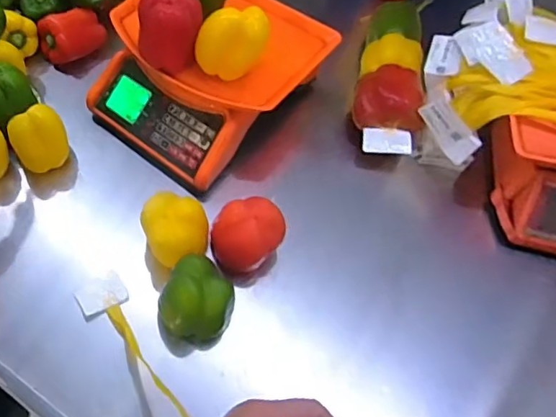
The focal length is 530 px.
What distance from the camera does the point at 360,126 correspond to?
813 mm

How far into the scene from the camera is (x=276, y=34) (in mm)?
788

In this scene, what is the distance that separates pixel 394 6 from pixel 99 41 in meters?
0.506

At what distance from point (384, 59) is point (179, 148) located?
352 mm

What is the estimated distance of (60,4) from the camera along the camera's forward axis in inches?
32.19

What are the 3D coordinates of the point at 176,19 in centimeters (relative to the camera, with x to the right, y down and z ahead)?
(-12.8, -23.8, 63.5)

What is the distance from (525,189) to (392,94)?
0.199 meters

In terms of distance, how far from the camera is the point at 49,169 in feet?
2.328

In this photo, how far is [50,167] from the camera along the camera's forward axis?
70.5cm

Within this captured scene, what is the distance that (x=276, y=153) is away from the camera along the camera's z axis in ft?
2.864

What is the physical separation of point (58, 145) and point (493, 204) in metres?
0.605

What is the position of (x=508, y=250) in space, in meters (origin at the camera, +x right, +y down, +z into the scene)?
(0.286, 0.049, 0.804)

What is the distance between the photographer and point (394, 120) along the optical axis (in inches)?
31.23

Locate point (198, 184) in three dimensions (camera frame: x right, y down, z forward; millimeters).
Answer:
(-113, -34, 720)

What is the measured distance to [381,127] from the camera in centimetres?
80.2

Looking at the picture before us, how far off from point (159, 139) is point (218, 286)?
9.82 inches

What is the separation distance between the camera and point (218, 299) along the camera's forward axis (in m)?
0.610
